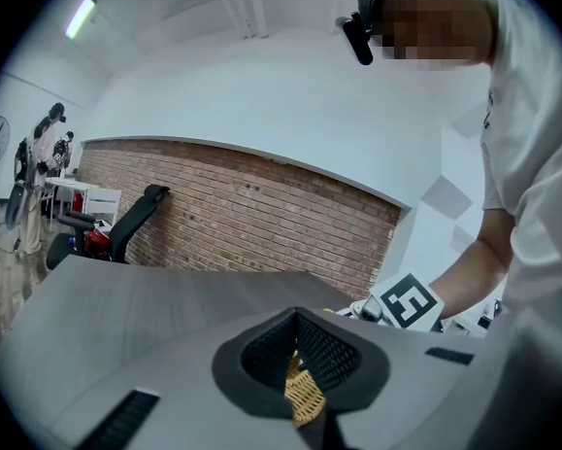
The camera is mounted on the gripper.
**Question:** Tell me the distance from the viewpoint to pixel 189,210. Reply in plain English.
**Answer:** Estimated at 108.0 cm.

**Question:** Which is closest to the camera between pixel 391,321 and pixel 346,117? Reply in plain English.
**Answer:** It's pixel 391,321.

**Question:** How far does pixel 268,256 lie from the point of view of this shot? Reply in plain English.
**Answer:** I'd say 101.0 cm.

